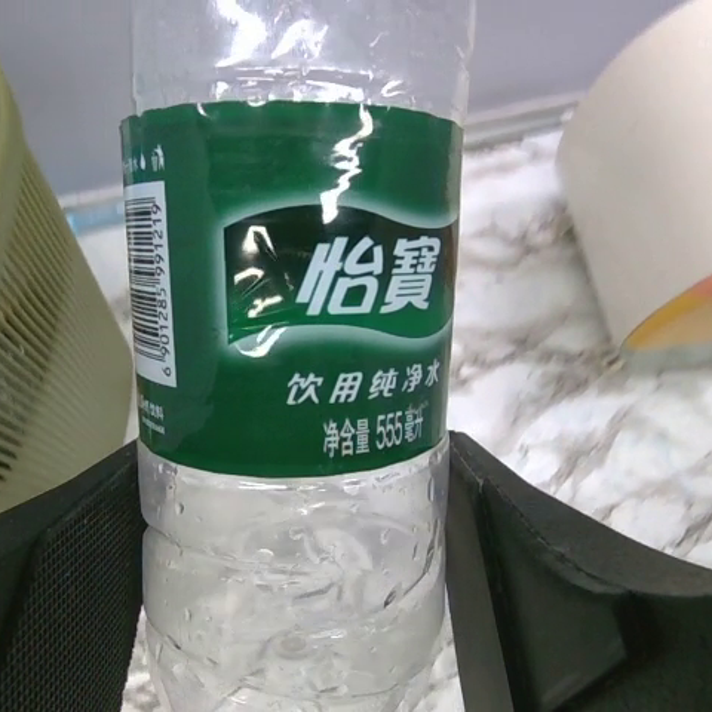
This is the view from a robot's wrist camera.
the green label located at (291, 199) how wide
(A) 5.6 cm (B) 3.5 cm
A
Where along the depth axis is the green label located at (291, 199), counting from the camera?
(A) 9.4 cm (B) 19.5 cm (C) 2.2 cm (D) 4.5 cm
A
